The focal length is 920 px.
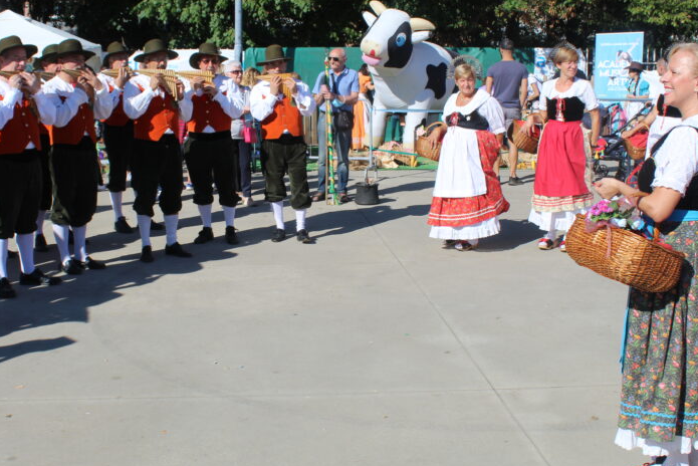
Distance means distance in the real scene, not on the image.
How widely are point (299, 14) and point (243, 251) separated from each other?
13.2 meters

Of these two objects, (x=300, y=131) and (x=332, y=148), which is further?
(x=332, y=148)

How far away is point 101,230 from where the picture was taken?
943 cm

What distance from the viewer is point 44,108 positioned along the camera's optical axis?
6.90 meters

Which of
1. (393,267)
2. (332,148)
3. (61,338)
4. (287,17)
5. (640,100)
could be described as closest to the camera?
(61,338)

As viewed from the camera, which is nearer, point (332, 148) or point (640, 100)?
point (332, 148)

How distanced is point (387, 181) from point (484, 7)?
10213 mm

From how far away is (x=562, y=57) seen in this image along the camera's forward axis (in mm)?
7893

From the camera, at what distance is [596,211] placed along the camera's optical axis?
145 inches

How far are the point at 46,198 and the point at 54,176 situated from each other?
0.75 m

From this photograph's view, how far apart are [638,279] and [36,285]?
507cm

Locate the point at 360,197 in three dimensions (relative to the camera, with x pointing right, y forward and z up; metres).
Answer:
(0.13, 10.86, 0.42)

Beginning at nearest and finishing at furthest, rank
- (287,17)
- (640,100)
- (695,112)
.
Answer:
(695,112)
(640,100)
(287,17)

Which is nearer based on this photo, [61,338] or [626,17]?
[61,338]

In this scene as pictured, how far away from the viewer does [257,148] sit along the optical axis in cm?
1273

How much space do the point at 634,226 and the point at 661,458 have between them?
100cm

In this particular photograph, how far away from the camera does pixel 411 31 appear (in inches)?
587

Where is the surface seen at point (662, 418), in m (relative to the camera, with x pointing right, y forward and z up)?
(1.25, 3.75, -0.74)

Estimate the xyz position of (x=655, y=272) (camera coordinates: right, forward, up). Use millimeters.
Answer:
(1144, 3497, -147)

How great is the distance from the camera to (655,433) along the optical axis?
376cm

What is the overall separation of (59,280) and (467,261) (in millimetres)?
3429

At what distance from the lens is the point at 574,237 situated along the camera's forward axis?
12.2 feet

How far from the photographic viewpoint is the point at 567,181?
27.0 ft
